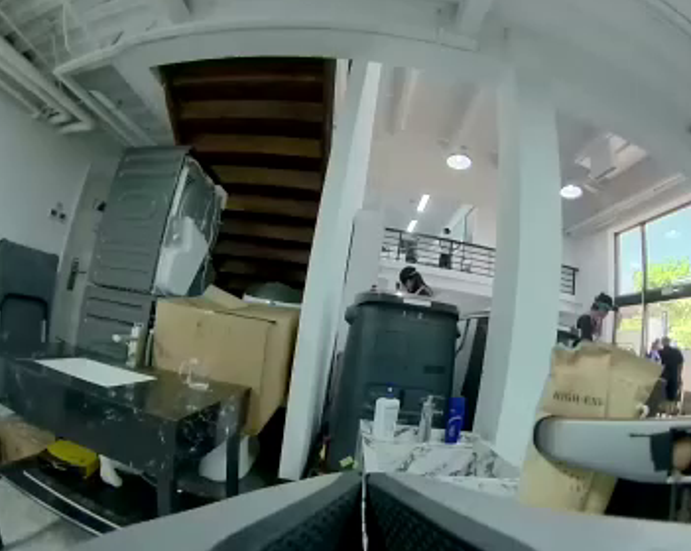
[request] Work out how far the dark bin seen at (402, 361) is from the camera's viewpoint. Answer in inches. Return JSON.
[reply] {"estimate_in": 52.2}
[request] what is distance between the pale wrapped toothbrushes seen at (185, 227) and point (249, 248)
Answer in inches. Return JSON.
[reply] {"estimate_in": null}
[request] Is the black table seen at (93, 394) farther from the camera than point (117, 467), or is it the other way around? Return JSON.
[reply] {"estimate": "point (117, 467)"}
